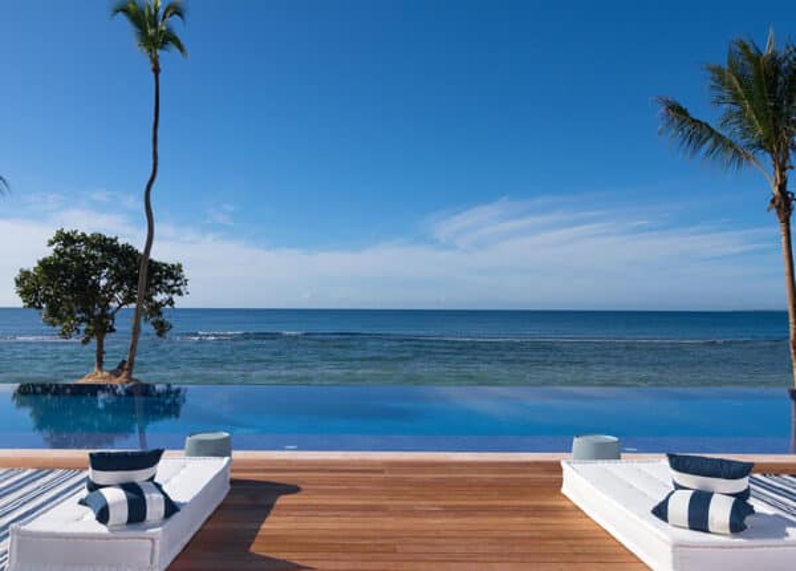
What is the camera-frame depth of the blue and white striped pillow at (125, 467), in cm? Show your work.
Opposite edges: (88, 471), (157, 468)
True span parallel to the image plane ≈ 33.7 cm
Span in pixels = sqrt((157 - 88)^2 + (471 - 468)^2) = 69 px
Focal length ≈ 530 px
Distance from the camera = focal length * true span / span in pixels = 530 * 33.7 / 69 = 258.9 cm
